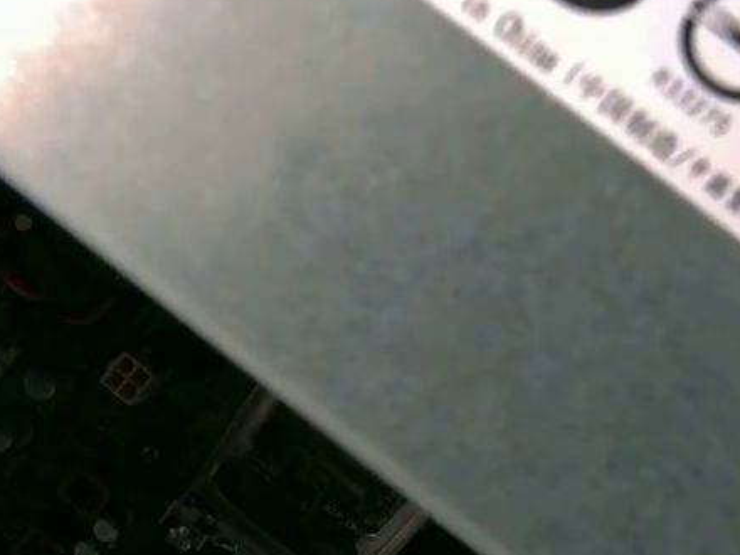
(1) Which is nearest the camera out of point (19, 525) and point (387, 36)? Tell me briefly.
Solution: Going with point (387, 36).
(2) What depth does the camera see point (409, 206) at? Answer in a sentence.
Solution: It's about 0.03 metres away.
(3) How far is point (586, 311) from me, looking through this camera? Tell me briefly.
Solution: Somewhere near 0.03 metres.
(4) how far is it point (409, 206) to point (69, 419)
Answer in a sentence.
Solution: It comes to 0.17 metres.
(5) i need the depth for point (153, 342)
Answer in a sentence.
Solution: It's 0.17 metres away.
